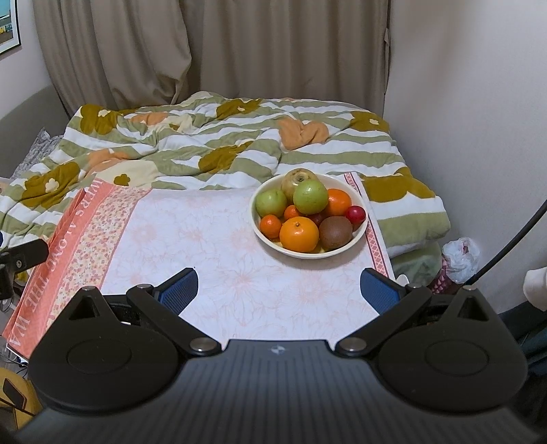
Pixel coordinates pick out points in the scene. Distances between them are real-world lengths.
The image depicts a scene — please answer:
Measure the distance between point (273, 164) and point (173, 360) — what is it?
0.843m

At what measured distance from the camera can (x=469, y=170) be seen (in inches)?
26.60

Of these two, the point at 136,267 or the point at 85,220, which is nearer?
the point at 136,267

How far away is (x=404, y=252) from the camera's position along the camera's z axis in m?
0.596

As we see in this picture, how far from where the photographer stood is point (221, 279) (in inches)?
14.34

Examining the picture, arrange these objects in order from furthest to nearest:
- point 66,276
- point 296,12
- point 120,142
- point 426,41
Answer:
point 296,12, point 120,142, point 426,41, point 66,276

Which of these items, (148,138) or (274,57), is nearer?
(148,138)

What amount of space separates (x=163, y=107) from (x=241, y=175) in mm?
898

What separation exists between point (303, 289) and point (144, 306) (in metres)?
0.301

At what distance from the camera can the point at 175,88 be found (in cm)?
128.8

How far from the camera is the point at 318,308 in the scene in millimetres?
329

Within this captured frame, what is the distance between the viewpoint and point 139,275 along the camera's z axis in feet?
1.190

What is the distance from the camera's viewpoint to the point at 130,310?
7.8cm

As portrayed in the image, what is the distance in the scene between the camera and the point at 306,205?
38.5cm

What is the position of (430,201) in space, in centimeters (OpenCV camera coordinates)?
(40.6, -2.4, 59.2)

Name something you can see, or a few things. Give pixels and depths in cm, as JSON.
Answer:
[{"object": "pear-like fruit", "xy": [298, 179], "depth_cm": 43.3}, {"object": "small red fruit", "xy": [356, 214], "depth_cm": 39.4}, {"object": "worktop", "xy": [212, 246], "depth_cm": 40.8}, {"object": "kiwi", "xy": [336, 232], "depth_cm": 37.0}]

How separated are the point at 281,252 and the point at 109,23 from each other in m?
1.543

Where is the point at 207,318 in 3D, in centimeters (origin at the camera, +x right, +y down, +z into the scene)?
(-9.6, 14.9, 31.9)
